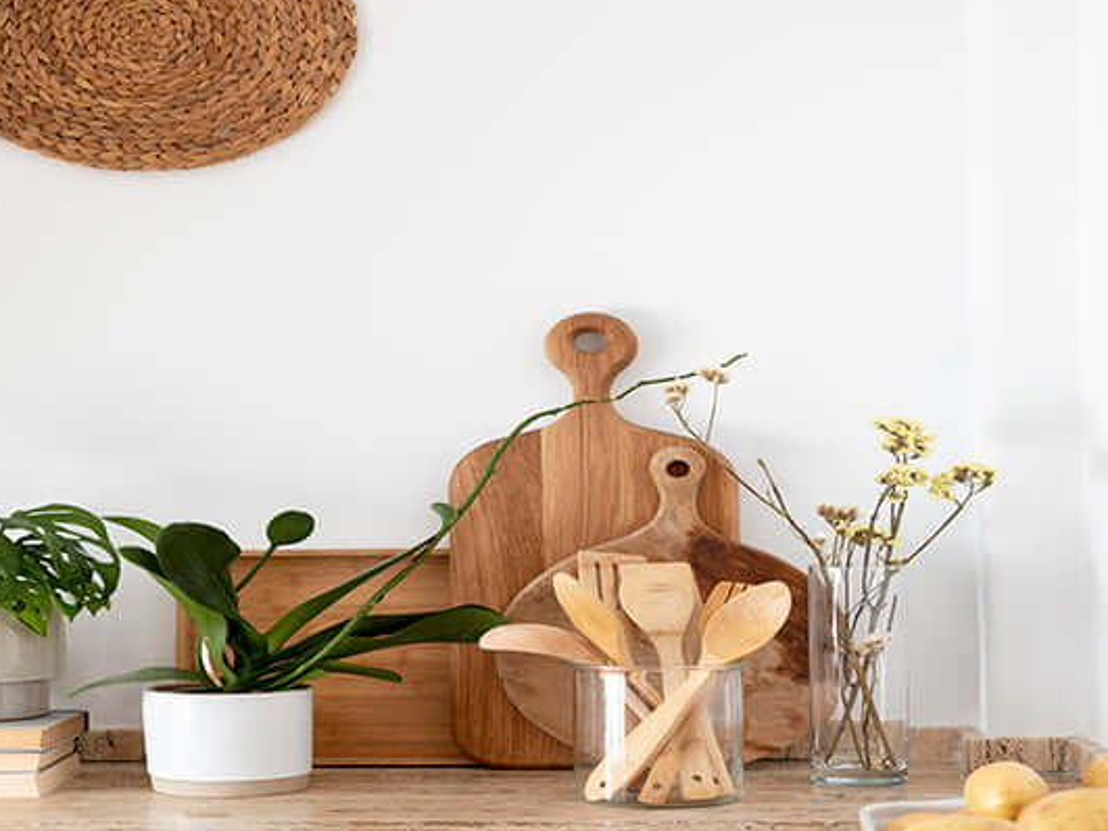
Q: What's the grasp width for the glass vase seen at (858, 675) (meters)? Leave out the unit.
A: 0.09
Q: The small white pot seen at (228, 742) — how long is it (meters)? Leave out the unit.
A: 0.15
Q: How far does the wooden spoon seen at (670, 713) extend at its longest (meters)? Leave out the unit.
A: 0.26
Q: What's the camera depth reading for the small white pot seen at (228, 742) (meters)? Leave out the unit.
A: 1.85
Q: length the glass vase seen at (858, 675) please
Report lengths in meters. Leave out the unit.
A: 0.20
